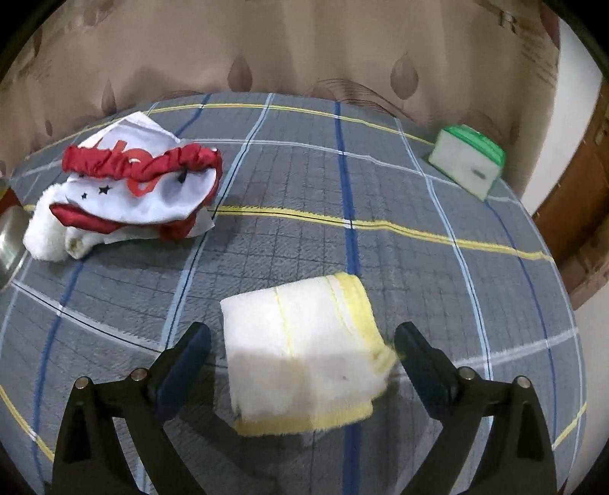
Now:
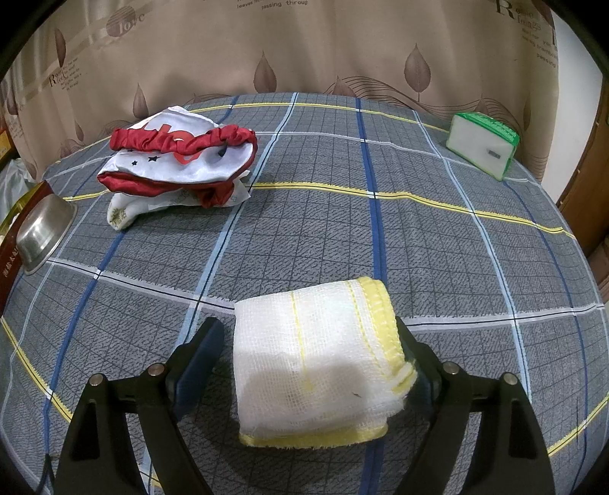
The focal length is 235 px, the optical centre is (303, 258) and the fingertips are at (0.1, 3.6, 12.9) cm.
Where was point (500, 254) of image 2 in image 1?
[479, 289]
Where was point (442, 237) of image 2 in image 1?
[421, 274]
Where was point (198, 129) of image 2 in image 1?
[157, 147]
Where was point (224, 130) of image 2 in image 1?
[185, 151]
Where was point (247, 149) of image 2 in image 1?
[210, 176]
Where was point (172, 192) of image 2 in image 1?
[127, 227]
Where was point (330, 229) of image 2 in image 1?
[302, 270]
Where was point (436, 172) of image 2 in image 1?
[417, 193]
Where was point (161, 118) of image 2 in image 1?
[117, 133]
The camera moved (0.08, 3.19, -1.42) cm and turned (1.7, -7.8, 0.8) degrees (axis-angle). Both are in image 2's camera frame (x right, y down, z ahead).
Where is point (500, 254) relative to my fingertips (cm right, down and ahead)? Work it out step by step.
Same point in image 1: (479, 289)
Lens distortion: too large to triangulate
Depth ~ 14.7 cm
Right of the camera ~ 16.6 cm
Down from the camera ~ -0.4 cm
Offset = (right, down, depth) - fingertips = (16.6, -0.4, 14.7) - (0.1, 3.6, 12.9) = (16.5, -4.0, 1.8) cm
Between the fingers? no
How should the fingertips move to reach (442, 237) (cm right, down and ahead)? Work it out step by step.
Same point in image 1: (421, 274)
Lens distortion: too large to triangulate
Depth ~ 15.7 cm
Right of the camera ~ 10.7 cm
Down from the camera ~ -1.7 cm
Offset = (right, down, depth) - fingertips = (10.7, -1.7, 15.7) - (0.1, 3.6, 12.9) = (10.6, -5.3, 2.8) cm
Between the fingers? no
